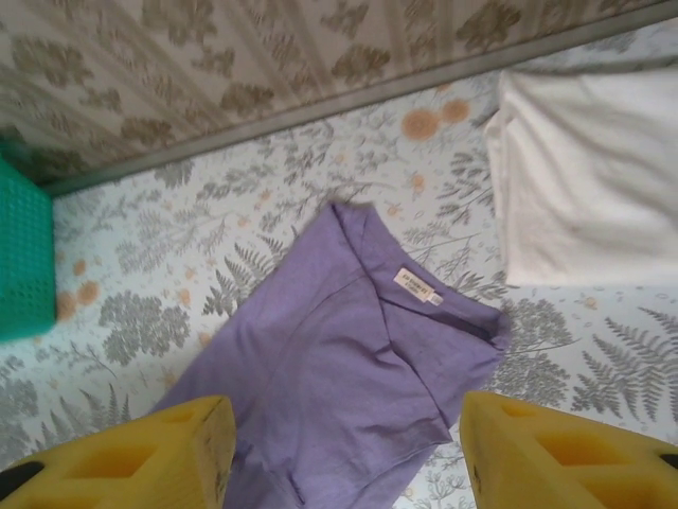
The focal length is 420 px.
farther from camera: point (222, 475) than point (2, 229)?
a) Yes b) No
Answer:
b)
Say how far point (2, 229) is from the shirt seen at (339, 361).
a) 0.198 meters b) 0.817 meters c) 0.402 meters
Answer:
c)
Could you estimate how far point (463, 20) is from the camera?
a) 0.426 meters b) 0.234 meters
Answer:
a)
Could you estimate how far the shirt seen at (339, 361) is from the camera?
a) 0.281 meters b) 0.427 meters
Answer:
b)
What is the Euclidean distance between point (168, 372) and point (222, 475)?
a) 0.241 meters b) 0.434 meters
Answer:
b)
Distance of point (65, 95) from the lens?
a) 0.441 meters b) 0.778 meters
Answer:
a)
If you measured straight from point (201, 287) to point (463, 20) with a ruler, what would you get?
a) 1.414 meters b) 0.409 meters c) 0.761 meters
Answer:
b)
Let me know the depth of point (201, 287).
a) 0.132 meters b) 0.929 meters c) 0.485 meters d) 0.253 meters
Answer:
c)
